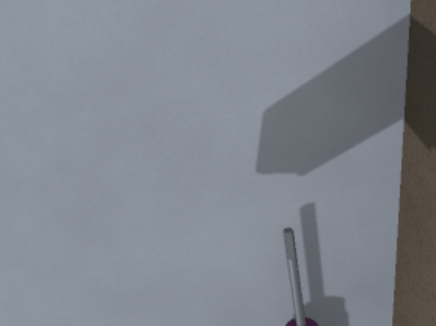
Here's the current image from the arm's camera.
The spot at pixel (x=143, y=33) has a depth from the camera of 133 mm.
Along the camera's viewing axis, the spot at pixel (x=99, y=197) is 155 mm out.
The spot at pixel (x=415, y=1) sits 131 mm from the camera.
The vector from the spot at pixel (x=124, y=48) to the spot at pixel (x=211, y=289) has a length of 85 mm.
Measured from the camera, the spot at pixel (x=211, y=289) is 176 mm away.
